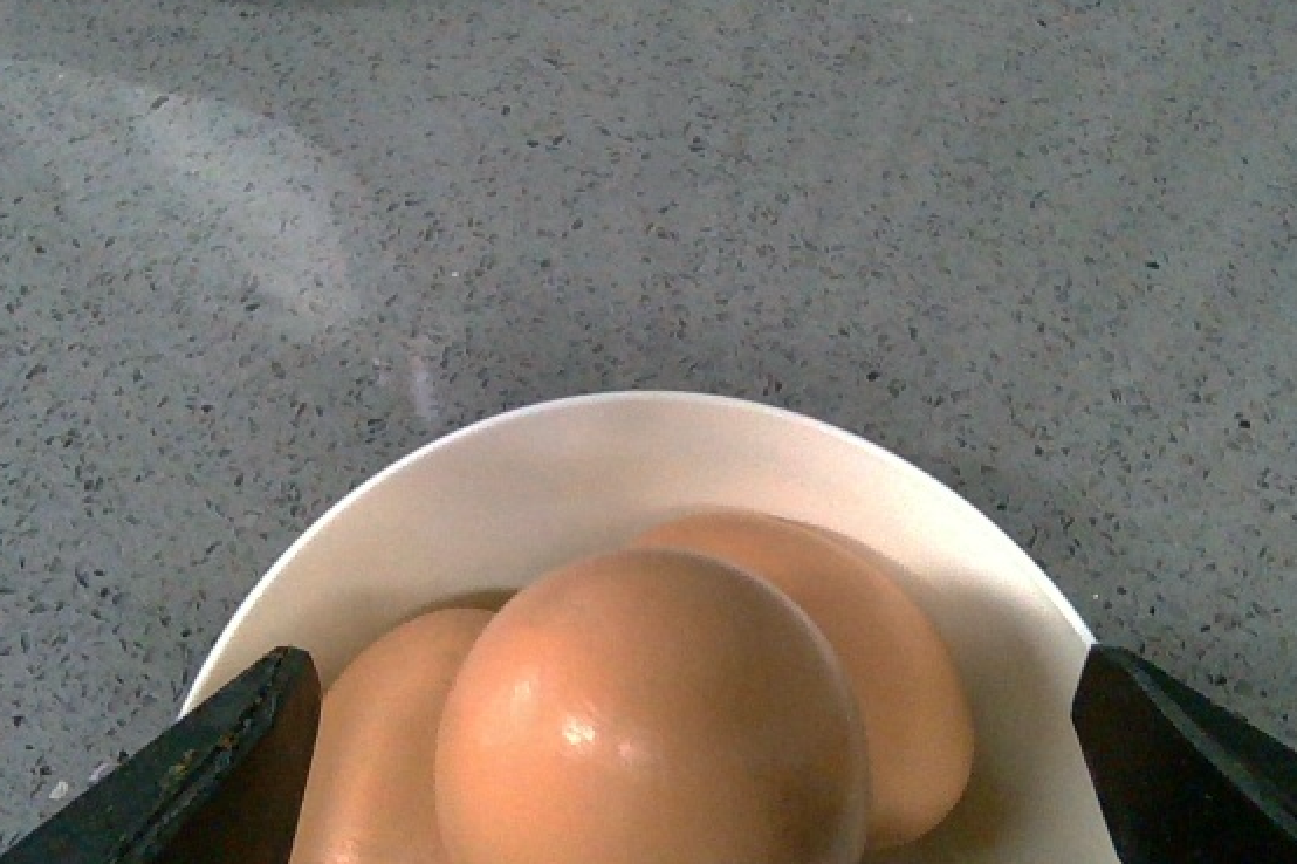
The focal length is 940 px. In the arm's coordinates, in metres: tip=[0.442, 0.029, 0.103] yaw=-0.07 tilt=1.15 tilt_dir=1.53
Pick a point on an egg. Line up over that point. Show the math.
Egg: at (654, 783)
Spot straight below the gripper: (678, 675)
Gap right in the image ≈ -0.003 m
Gap up in the image ≈ -0.017 m
Image right, in the arm's axes = (cos(yaw), sin(yaw)) = (cos(-0.07), sin(-0.07)) = (0.998, -0.070)
Image up, in the arm's axes = (-sin(yaw), cos(yaw)) = (0.070, 0.998)
Move = gap right × image right + gap up × image up = -0.003 × (0.998, -0.070) + (-0.017) × (0.070, 0.998) = (-0.004, -0.017) m
Goal = tip + move = (0.442, 0.029) + (-0.004, -0.017) = (0.438, 0.012) m
Length of the move = √((-0.004)² + (-0.017)²) = 0.017 m
Already lined up (within 0.02 m)? 0.017 < 0.02, so yes
